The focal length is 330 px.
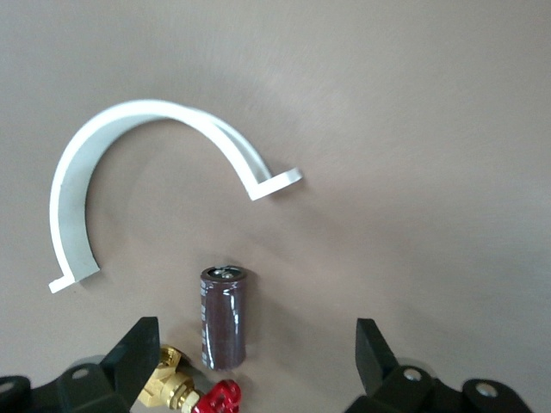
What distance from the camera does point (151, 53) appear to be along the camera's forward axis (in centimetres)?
21.9

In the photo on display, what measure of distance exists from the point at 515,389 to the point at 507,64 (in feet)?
0.603

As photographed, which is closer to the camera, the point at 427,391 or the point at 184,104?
the point at 427,391

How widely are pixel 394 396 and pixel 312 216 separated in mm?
126

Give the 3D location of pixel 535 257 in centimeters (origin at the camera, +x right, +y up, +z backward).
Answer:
(14.1, -2.6, -18.2)

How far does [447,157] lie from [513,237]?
0.186 feet

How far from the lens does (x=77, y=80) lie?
0.236m

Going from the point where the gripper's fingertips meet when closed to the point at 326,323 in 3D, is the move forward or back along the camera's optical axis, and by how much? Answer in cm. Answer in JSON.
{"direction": "forward", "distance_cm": 5.4}

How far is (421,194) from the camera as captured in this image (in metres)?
0.191

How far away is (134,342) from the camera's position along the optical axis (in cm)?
12.6

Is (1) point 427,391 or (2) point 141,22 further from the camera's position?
(2) point 141,22

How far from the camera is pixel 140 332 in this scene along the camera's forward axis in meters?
0.133

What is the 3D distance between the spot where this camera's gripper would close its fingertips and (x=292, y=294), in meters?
0.060

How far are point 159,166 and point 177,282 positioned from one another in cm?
8.4

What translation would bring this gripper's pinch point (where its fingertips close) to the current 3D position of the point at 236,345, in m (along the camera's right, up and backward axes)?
(-0.017, -0.026, -0.052)

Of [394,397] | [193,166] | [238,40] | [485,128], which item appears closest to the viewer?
[394,397]

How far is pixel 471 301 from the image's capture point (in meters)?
0.194

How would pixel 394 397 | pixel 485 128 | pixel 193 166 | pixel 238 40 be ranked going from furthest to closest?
pixel 193 166, pixel 238 40, pixel 485 128, pixel 394 397

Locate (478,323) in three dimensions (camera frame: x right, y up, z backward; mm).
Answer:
(118, -66, -194)

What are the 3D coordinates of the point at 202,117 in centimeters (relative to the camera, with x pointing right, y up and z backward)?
(-4.4, 5.4, -19.3)

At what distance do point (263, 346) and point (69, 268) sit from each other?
14.7cm

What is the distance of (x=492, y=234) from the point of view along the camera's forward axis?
0.185 m

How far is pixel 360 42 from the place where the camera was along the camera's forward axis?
186 mm

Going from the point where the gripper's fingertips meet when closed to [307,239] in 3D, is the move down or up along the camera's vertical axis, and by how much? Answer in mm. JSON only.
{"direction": "up", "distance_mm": 44}

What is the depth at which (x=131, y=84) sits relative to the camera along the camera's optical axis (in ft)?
0.742

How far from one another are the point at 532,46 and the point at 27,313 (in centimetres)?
40.2

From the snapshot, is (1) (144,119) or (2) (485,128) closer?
(2) (485,128)
